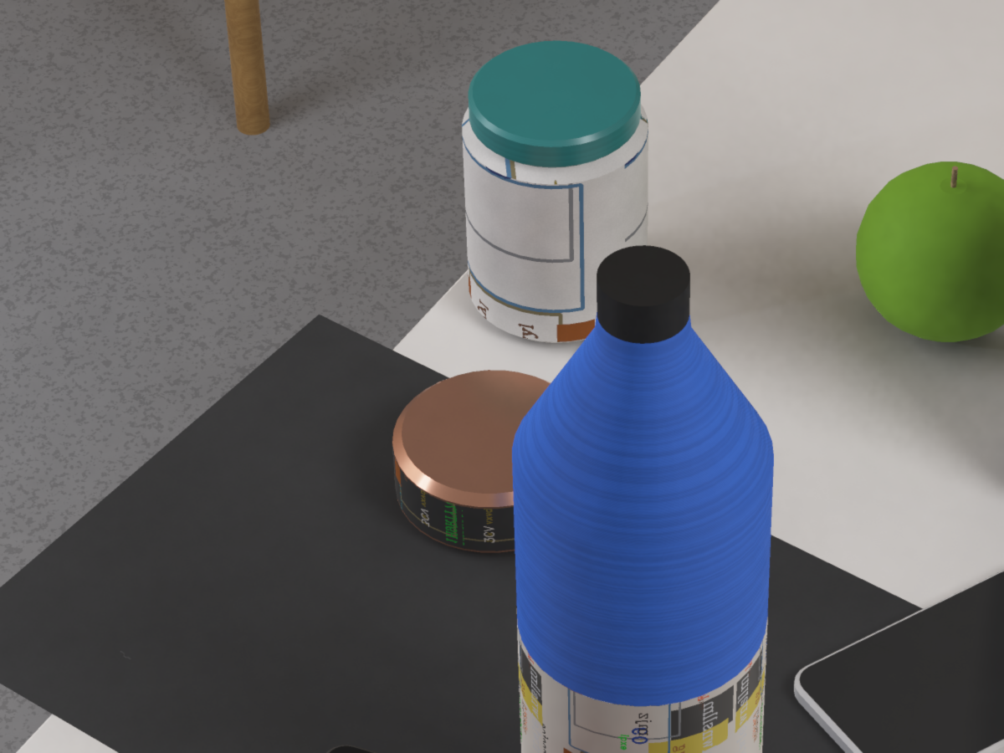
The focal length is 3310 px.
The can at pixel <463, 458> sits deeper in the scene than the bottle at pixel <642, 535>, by 0.3 meters.
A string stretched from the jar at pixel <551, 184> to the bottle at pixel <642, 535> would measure 0.4 meters.
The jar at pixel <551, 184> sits 1.4 meters from the camera.
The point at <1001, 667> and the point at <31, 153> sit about 1.6 meters from each other.
